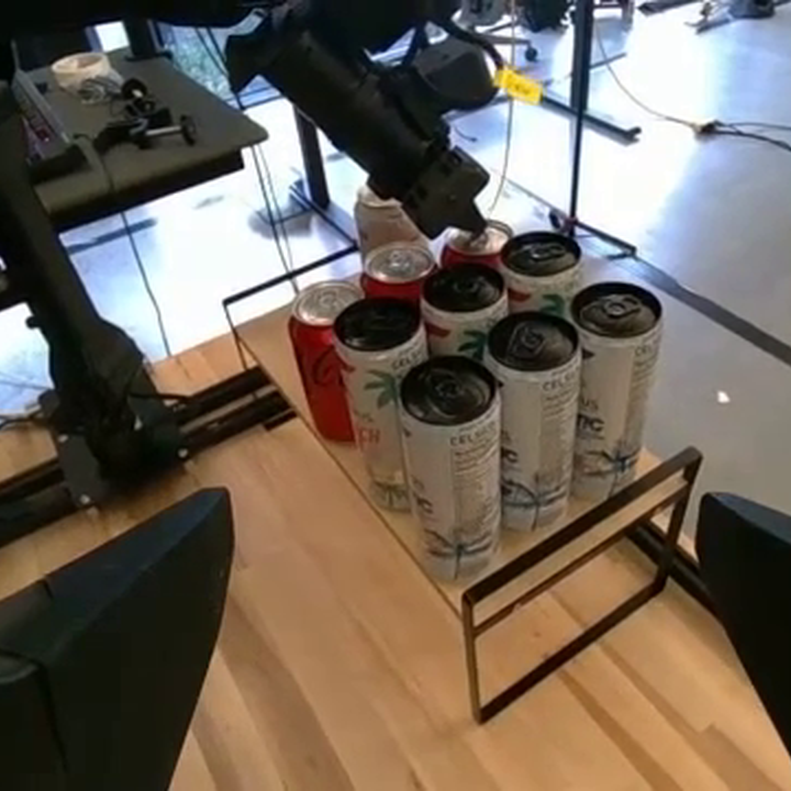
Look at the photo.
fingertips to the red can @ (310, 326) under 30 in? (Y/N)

Y

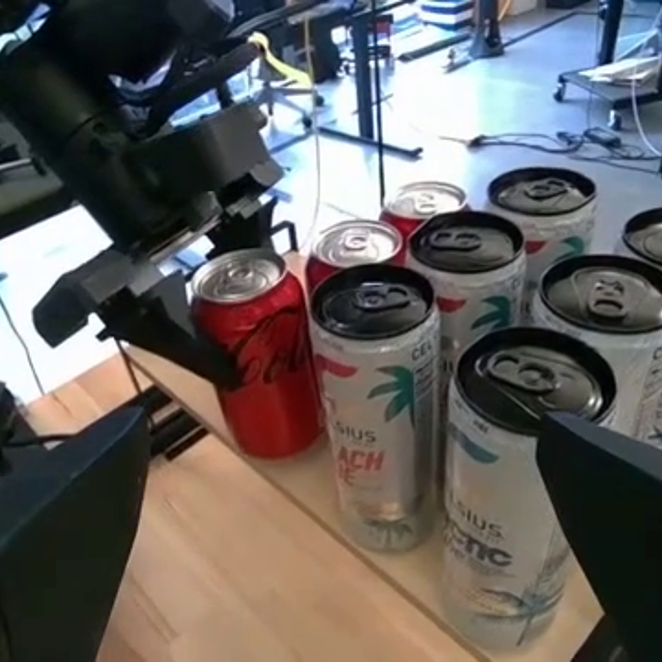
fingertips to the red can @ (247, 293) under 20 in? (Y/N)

Y

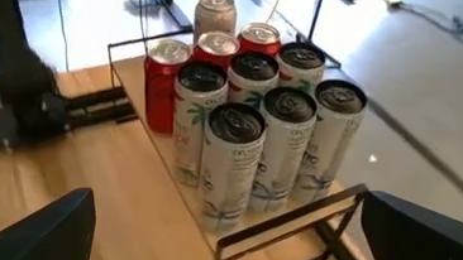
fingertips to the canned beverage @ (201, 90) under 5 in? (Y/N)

N

